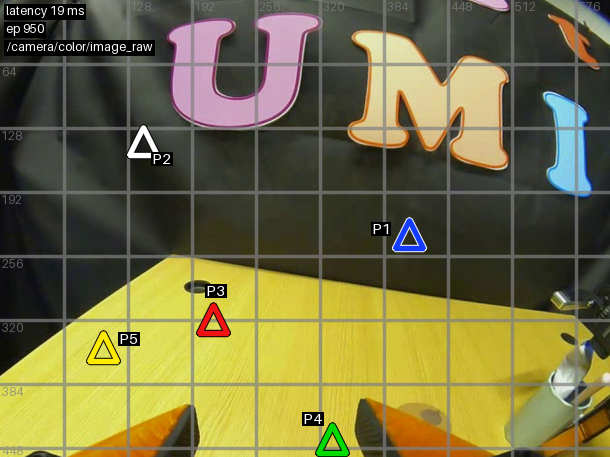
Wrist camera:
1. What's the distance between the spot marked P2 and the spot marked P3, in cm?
Approx. 48 centimetres.
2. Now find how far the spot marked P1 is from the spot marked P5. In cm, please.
Approx. 61 centimetres.
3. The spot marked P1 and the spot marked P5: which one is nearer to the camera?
The spot marked P5.
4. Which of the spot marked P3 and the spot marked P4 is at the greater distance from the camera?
The spot marked P3.
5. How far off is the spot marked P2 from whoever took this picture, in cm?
Approx. 60 centimetres.
